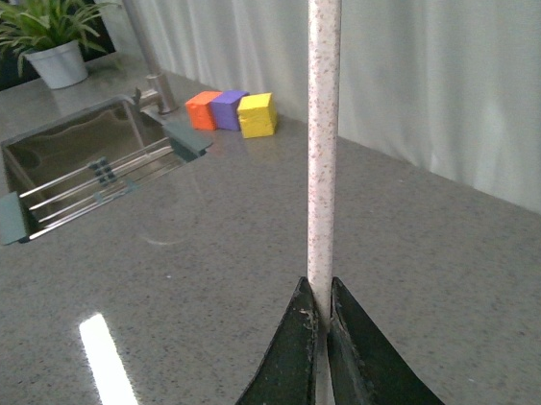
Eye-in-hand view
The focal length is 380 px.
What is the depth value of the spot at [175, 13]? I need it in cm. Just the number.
104.6
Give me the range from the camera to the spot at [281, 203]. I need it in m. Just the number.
0.555
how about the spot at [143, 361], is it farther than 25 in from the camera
no
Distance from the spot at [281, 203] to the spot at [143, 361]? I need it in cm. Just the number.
27.3
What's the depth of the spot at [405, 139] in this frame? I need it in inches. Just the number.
22.3
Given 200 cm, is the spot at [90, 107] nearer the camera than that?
yes
